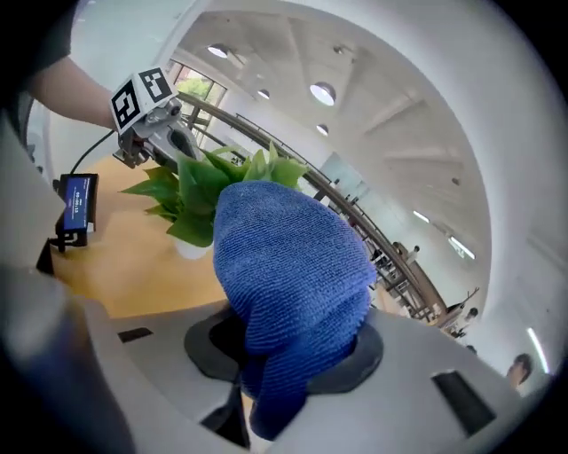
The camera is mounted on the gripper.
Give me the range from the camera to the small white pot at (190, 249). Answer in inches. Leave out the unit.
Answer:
9.3
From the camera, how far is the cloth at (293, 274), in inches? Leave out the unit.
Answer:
2.6
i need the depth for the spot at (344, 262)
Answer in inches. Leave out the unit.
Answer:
2.6
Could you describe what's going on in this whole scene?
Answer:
A gripper in the foreground holds a bunched-up cloth next to a leafy green plant on a wooden table. On the left, a person's arm is near another device with black-and-white square markers, and a small dark device with a lit screen is on the table. Behind them is a bright indoor space with a white ceiling, lights, a long railing and a few people in the distance.
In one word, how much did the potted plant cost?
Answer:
Unknown
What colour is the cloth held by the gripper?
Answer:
Blue
